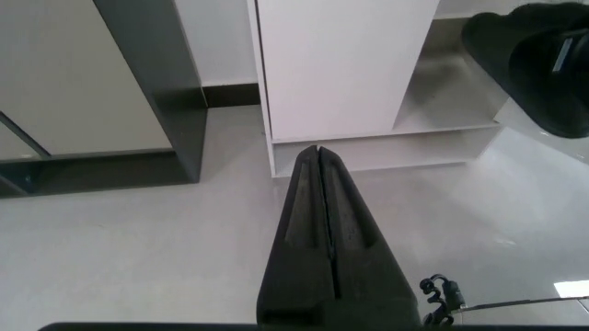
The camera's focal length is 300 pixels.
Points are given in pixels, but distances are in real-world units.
Find the distance between the spot at (255, 93) and the spot at (529, 207).
=> Just about 66.2 cm.
Depth reading at the spot at (552, 226)?
=> It's about 59.9 cm away.
Estimate how far the spot at (548, 245) lies from the spot at (248, 270) in the physical scene.
=> Somewhere around 58.0 cm.
